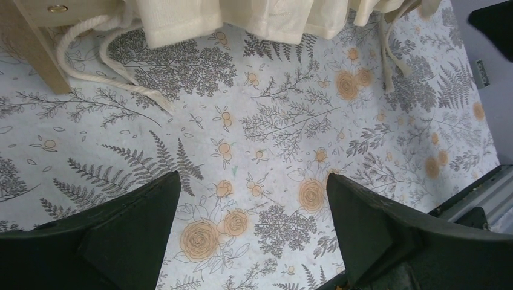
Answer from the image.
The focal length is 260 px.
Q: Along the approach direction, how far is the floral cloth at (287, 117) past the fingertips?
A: 15.9 cm
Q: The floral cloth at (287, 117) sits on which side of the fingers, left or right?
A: Right
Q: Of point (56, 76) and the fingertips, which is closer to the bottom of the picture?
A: The fingertips
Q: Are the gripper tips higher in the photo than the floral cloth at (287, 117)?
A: No
